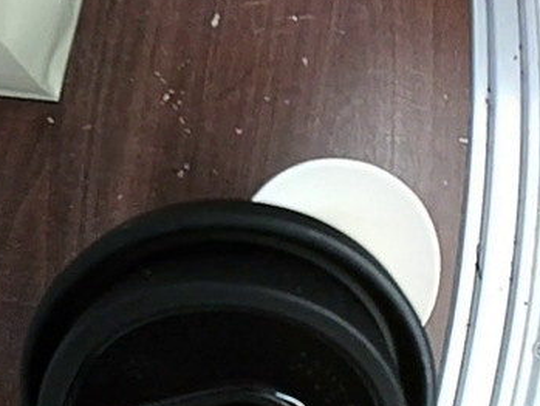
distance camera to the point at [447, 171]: 33.4 cm
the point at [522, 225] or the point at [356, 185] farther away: the point at [522, 225]
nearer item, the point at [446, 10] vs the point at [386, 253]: the point at [386, 253]
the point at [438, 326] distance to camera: 32.1 cm
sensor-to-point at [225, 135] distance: 31.8 cm
